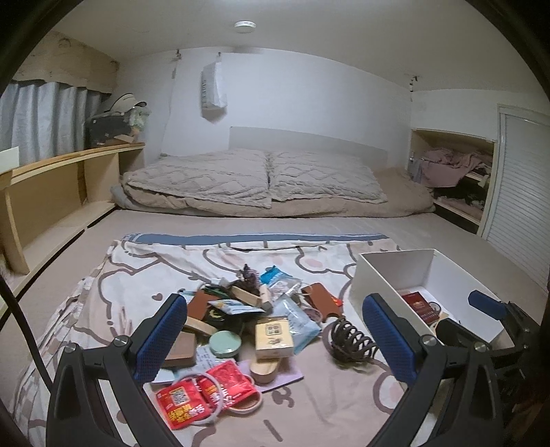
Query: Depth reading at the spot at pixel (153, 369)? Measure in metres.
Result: 0.065
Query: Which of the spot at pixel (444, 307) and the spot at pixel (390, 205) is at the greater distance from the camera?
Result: spot at pixel (390, 205)
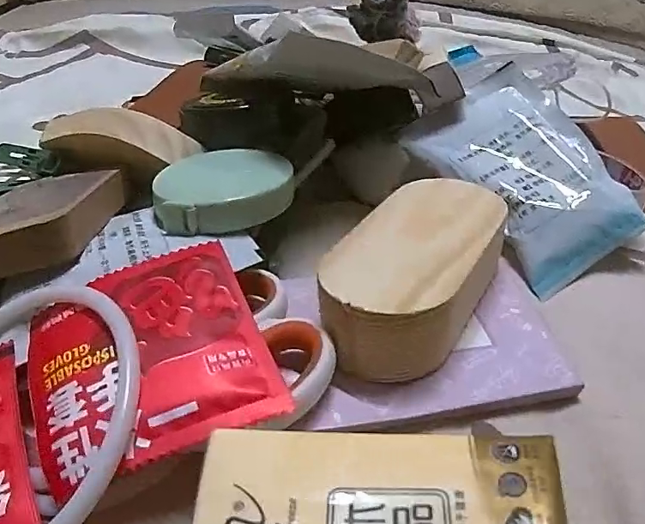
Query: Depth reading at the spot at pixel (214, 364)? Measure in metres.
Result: 0.120
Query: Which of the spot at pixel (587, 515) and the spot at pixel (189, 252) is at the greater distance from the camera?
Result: spot at pixel (189, 252)
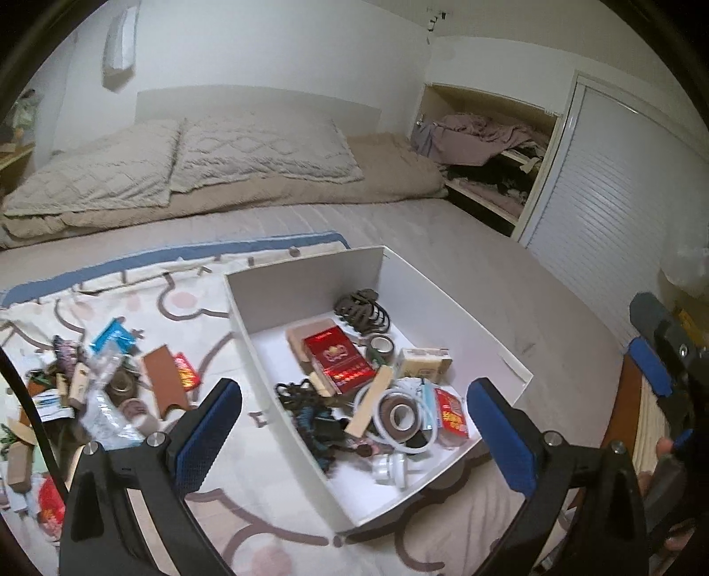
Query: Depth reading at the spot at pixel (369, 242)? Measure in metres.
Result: 0.733
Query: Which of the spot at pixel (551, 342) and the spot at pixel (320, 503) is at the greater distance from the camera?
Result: spot at pixel (551, 342)
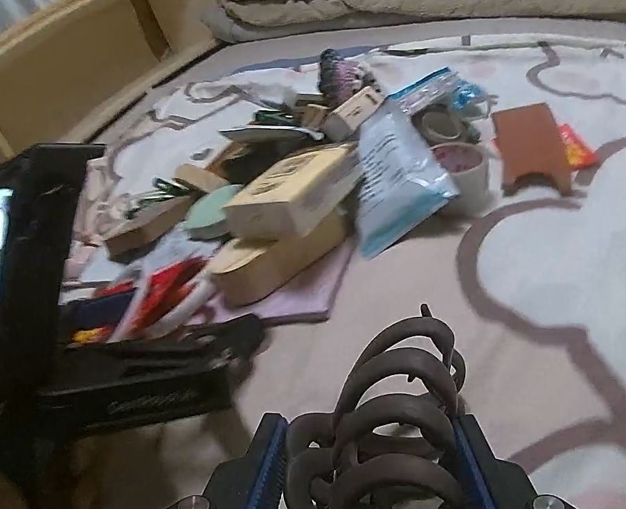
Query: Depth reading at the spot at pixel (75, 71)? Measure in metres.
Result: 0.938
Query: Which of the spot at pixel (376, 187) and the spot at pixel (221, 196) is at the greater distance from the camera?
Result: spot at pixel (221, 196)
